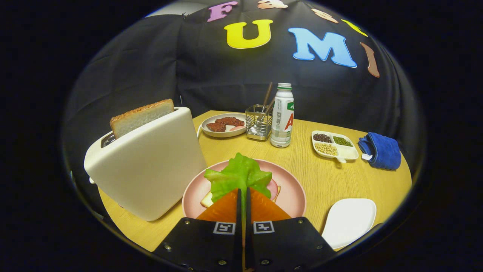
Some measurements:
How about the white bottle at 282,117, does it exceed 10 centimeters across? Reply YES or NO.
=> NO
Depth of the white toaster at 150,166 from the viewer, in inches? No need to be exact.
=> roughly 5 inches
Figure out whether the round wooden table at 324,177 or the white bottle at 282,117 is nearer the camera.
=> the round wooden table
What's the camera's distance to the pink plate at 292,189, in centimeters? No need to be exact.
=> roughly 20 centimeters
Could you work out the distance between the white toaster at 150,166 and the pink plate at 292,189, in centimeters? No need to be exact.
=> roughly 24 centimeters
